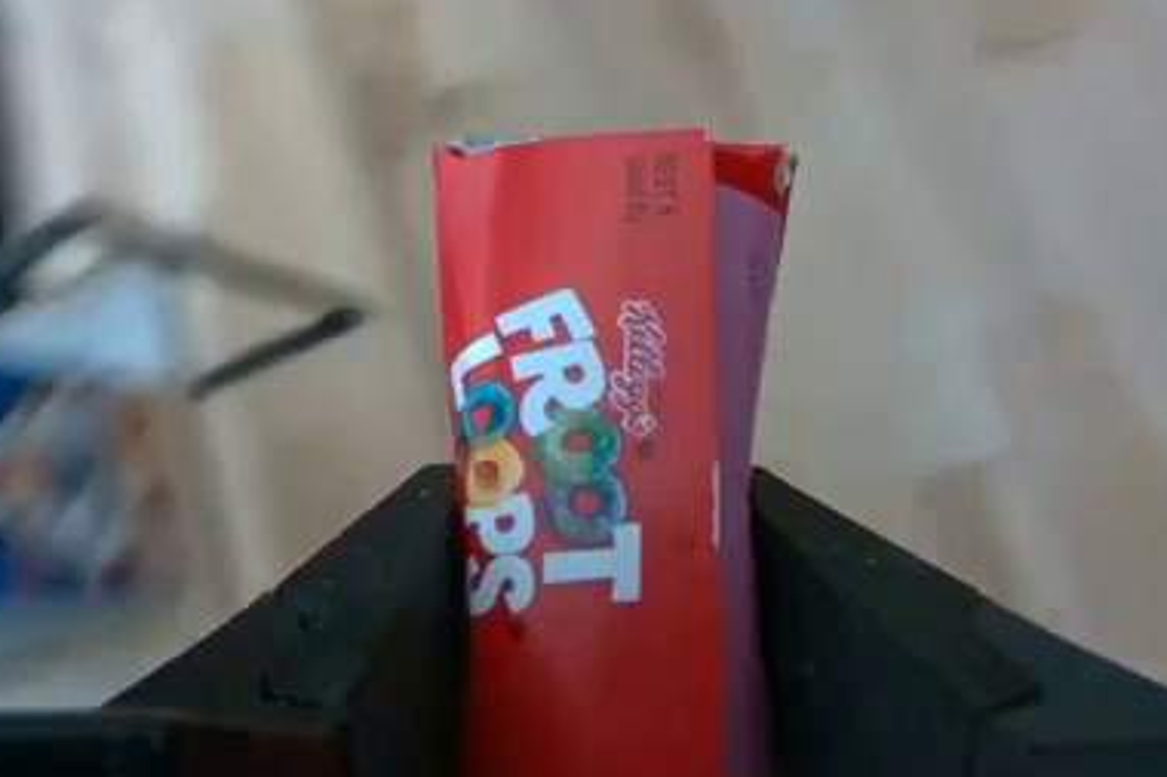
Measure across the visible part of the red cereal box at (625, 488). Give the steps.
Actual span ≈ 2.4 cm
Opposite edges: (462, 488), (744, 488)
Span in pixels = 744 − 462 = 282 px
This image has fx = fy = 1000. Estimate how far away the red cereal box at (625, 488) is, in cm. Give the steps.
Distance from the camera = focal length × actual span / span in pixels = 1000 × 2.4 / 282 = 8.5 cm
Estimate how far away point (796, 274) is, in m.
0.401
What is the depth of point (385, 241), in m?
0.478
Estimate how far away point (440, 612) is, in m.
0.085
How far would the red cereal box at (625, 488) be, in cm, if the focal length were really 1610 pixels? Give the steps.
Distance from the camera = focal length × actual span / span in pixels = 1610 × 2.4 / 282 = 13.7 cm
